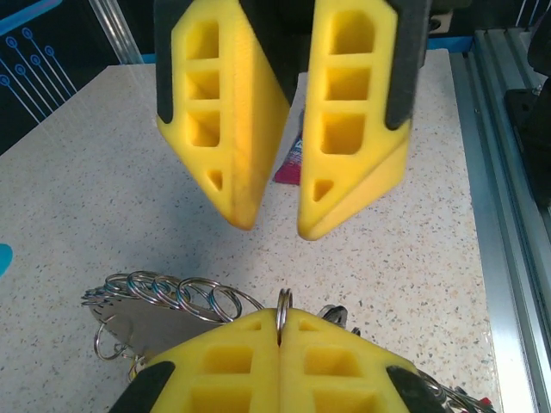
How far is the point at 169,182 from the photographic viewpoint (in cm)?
43.4

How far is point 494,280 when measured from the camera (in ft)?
0.919

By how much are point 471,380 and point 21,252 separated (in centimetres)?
46.9

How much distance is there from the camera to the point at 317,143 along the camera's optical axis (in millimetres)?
83

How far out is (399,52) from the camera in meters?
0.075

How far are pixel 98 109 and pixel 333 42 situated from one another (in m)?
0.645

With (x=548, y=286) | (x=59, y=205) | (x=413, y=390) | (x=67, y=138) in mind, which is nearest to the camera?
(x=413, y=390)

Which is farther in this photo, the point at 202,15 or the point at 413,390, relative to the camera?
the point at 202,15

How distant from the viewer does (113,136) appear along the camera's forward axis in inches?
21.18

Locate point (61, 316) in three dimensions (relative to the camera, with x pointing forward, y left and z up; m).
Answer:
(0.322, 0.208, -0.107)

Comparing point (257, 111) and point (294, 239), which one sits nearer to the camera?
point (257, 111)

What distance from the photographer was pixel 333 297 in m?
0.290

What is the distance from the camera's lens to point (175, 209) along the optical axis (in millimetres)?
398

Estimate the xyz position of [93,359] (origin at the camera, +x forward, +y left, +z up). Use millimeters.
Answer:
(288, 158, -133)

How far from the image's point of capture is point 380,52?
7.6 cm

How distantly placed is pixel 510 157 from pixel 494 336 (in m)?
0.215

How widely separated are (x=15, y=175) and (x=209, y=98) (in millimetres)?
554
